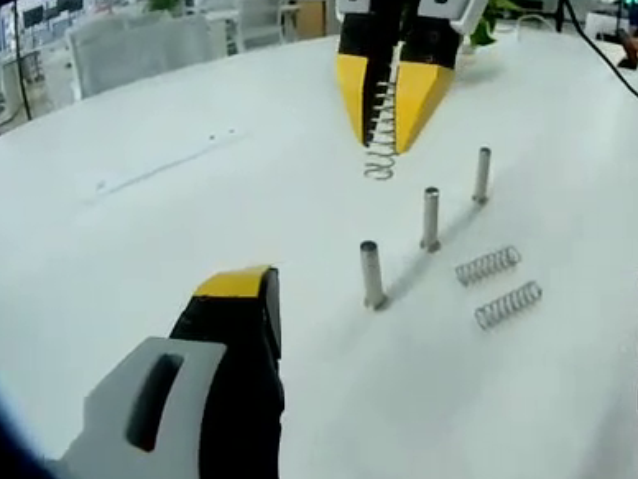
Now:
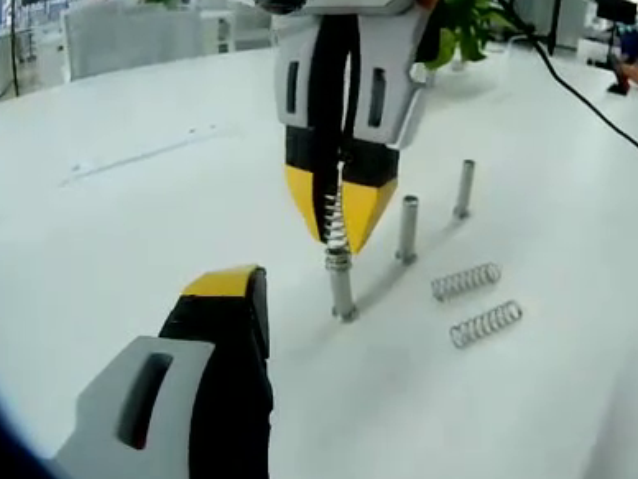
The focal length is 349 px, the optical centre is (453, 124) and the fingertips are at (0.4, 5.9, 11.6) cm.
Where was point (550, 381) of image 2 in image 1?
[569, 356]
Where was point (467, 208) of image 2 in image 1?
[486, 194]
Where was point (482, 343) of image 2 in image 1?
[505, 323]
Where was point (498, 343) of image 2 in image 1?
[520, 324]
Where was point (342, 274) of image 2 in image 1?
[373, 266]
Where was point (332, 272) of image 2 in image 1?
[365, 265]
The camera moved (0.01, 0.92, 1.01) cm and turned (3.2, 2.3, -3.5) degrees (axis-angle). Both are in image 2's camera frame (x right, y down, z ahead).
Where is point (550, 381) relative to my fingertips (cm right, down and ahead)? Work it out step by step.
In image 1: (569, 356)
Lens distortion: too large to triangulate
Depth by eye ≈ 16.7 cm
Right of the camera ≈ 6.0 cm
Down from the camera ≈ 15.9 cm
From the fingertips = (right, down, depth) − fingertips = (6.0, 15.9, 16.7) − (0.4, 5.9, 11.6) = (5.6, 10.0, 5.1) cm
Would closing now pinch that exact spot? no
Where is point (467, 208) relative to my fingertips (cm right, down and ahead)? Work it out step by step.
In image 1: (486, 194)
Lens distortion: small
With the camera's turn undone = (486, 194) rotated by (-3.2, -2.3, 3.5) degrees = (467, 216)
Shift in y = 216 − 208 = 8 px, too small to triangulate
Depth by eye ≈ 33.8 cm
Right of the camera ≈ 1.4 cm
Down from the camera ≈ 8.3 cm
From the fingertips = (right, down, depth) − fingertips = (1.4, 8.3, 33.8) − (0.4, 5.9, 11.6) = (1.0, 2.4, 22.2) cm
Would closing now pinch that exact spot? no
